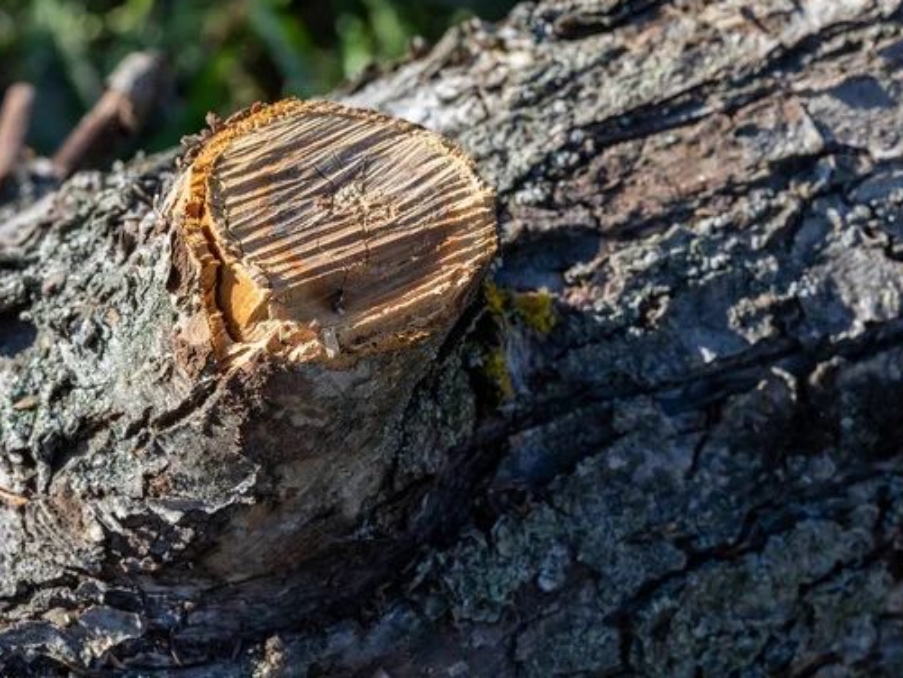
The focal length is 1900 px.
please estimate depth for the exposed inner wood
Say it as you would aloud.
twenty-seven centimetres

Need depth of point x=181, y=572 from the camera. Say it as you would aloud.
thirty centimetres

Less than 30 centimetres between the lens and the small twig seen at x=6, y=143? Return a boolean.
false

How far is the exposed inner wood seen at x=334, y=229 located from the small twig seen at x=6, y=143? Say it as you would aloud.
seventeen centimetres

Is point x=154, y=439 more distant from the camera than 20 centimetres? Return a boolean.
true

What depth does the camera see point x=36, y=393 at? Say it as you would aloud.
thirty centimetres

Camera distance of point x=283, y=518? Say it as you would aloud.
twenty-nine centimetres

